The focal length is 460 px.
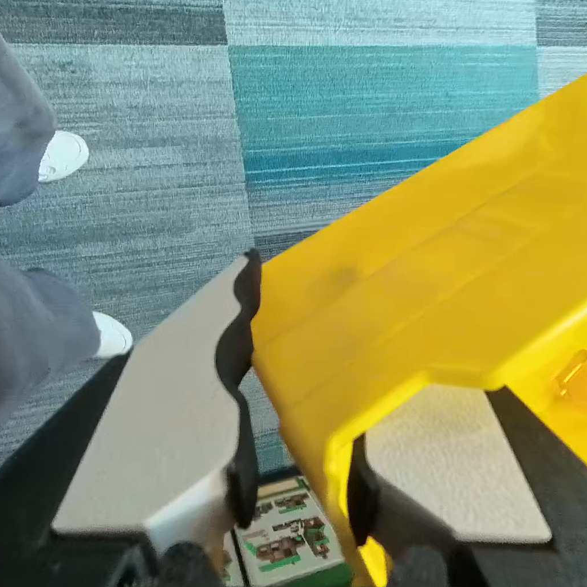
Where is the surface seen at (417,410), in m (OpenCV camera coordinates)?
(0.022, 0.021, 0.081)

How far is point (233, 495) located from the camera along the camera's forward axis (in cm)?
7.0

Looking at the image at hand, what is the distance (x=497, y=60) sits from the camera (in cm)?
134.1

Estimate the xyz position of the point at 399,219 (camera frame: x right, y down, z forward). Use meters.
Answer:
(0.033, -0.023, 0.143)

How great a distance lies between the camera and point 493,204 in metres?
0.126

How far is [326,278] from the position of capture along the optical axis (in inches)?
5.15

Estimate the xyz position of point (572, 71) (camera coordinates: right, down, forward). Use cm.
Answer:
(86.3, -67.8, 141.5)

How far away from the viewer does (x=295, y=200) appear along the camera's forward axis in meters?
1.207

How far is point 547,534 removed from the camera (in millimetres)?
61

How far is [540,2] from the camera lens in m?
1.367

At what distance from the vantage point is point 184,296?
3.769 feet

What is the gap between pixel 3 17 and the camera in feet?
3.325
